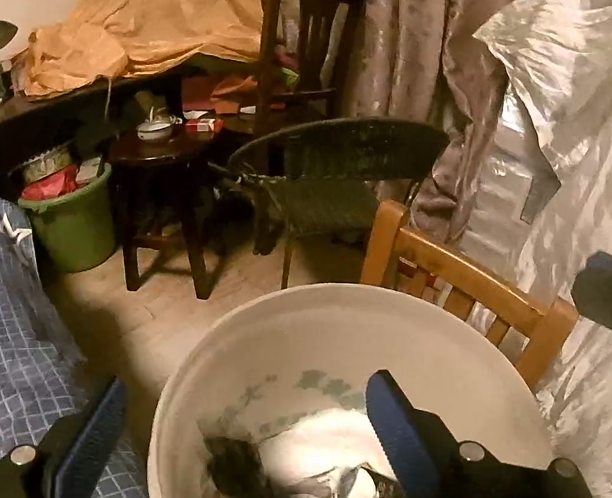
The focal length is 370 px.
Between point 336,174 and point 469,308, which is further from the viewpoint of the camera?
point 336,174

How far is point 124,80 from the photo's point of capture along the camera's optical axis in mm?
998

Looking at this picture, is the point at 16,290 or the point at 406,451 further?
the point at 16,290

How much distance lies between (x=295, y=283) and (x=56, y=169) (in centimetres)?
88.0

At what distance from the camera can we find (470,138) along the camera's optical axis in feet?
3.00

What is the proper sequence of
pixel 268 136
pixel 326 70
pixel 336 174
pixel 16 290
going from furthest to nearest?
pixel 326 70, pixel 336 174, pixel 268 136, pixel 16 290

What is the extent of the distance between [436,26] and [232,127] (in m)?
0.73

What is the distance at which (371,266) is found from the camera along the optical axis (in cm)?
45.1

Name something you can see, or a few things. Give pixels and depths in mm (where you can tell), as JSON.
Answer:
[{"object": "desk", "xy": [67, 103], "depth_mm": 920}, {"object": "bin", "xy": [73, 227], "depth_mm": 1011}, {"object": "wooden chair", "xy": [471, 286], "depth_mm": 370}, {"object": "stool", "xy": [162, 180]}, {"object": "bucket", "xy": [185, 370], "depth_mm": 208}, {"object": "wicker chair", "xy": [339, 174], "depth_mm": 742}]

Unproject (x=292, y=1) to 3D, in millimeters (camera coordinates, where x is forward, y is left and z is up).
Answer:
(918, 7, 746)

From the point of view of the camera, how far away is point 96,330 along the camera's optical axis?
3.009 ft

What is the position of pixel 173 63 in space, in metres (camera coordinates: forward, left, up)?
(1.045, 0.408, 0.627)

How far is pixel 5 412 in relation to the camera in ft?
0.59

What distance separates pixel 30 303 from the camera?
13.17 inches

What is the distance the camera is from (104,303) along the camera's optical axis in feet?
3.32

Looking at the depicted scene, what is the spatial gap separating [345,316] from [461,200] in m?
0.77

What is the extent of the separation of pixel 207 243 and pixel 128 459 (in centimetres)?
115.0

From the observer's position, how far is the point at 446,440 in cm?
7.7
